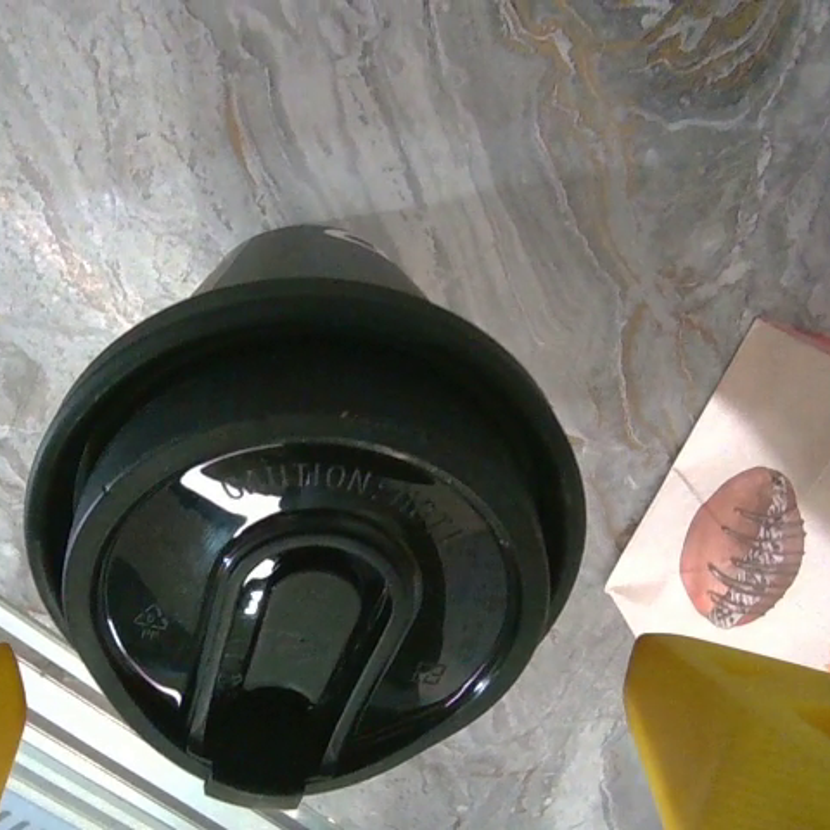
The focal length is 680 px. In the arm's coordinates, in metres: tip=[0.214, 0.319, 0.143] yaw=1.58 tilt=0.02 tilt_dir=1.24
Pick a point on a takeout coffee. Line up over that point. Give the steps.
Takeout coffee: at (308, 588)
Going straight down, the gripper lands at: (325, 643)
Error right in the picture ~ -0.002 m
Error up in the picture ~ 0.010 m
Picture right, in the arm's axes = (cos(yaw), sin(yaw)) = (cos(1.58), sin(1.58)) = (-0.009, 1.000)
Picture up, in the arm's axes = (-sin(yaw), cos(yaw)) = (-1.000, -0.009)
Move = error right * picture right + error up * picture up = -0.002 * (-0.009, 1.000) + 0.010 * (-1.000, -0.009) = (-0.010, -0.002) m
New position = tip + move = (0.214, 0.319) + (-0.010, -0.002) = (0.204, 0.317) m
Distance to move = sqrt((-0.010)**2 + (-0.002)**2) = 0.010 m
Lined up before the move (within 0.02 m)? 0.010 < 0.02, so yes
